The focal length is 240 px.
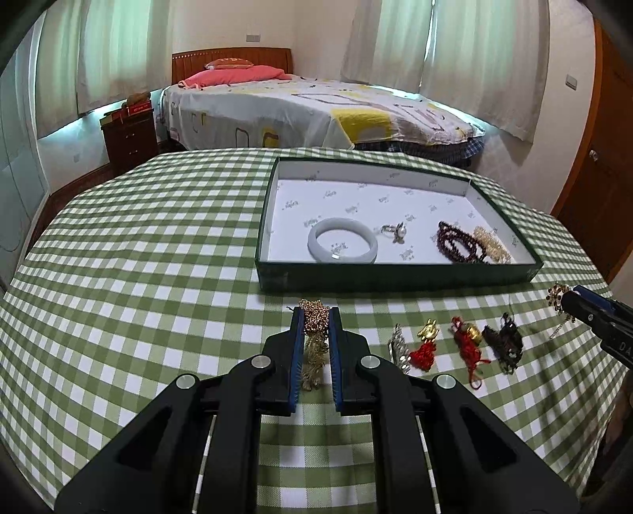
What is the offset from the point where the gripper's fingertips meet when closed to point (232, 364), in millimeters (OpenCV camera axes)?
(-56, 38, 15)

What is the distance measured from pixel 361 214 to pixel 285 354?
22.9cm

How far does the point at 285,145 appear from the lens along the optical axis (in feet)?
1.986

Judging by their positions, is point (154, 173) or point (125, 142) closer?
point (154, 173)

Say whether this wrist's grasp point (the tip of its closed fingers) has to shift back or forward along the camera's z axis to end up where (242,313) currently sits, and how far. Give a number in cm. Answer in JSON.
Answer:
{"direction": "forward", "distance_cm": 4.6}

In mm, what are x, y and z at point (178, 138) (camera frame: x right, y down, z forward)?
(-939, -799, 1329)

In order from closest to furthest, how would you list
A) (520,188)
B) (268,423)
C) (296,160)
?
(268,423) → (296,160) → (520,188)

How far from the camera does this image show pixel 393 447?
0.040 metres

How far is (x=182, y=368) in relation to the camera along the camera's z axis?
13.6cm

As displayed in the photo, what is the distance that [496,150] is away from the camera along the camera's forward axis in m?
1.210

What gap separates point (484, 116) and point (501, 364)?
5.478ft

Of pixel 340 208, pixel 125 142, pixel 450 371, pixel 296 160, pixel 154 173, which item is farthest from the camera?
pixel 125 142

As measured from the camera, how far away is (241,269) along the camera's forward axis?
20.8 centimetres

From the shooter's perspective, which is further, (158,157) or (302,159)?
(158,157)

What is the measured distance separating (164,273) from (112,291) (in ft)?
0.201

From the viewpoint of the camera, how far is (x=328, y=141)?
0.506 meters

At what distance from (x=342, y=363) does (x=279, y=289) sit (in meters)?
0.122

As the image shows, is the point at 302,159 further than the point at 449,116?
No

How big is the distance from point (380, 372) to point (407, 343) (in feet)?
0.376

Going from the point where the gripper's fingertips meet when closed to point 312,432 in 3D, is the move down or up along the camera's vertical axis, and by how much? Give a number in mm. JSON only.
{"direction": "down", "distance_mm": 71}

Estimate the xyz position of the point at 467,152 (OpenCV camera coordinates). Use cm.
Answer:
(90.8, -62.0, 116.7)

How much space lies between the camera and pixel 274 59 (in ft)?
6.550

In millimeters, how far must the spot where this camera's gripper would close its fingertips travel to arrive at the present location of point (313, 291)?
66

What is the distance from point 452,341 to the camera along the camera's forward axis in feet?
0.553

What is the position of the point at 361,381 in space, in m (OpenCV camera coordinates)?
(0.014, 0.040, 0.069)

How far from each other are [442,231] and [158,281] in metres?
0.304

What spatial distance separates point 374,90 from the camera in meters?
1.386
